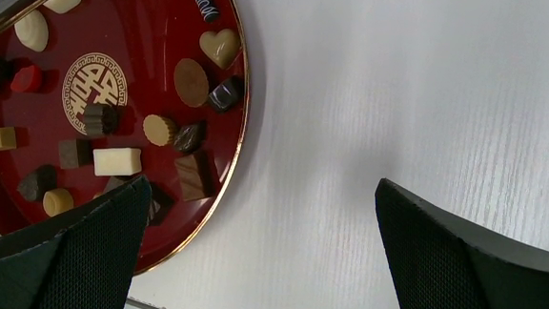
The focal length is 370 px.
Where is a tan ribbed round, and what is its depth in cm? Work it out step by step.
Location: (159, 130)
Edges: (154, 144), (163, 117)
Span in the image = sqrt((163 - 154)**2 + (144 - 117)**2) = 28 px
Physical span ~ 2.1 cm
Depth = focal length * physical span / span in the image = 370 * 2.1 / 28 = 27.8 cm
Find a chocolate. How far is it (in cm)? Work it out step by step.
Location: (41, 180)
Edges: (30, 172), (46, 191)
Span in the image = sqrt((46 - 30)**2 + (191 - 172)**2) = 25 px
Physical span ~ 2.1 cm
Depth = focal length * physical span / span in the image = 370 * 2.1 / 25 = 31.1 cm
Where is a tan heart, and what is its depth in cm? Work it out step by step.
Location: (221, 47)
Edges: (208, 31), (235, 58)
Span in the image = sqrt((235 - 208)**2 + (58 - 31)**2) = 38 px
Physical span ~ 2.7 cm
Depth = focal length * physical span / span in the image = 370 * 2.7 / 38 = 26.3 cm
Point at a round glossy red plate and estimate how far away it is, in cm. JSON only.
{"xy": [136, 22], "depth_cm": 29.6}
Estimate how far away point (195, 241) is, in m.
0.289
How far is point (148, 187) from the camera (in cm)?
14.8
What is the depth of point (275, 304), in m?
0.269
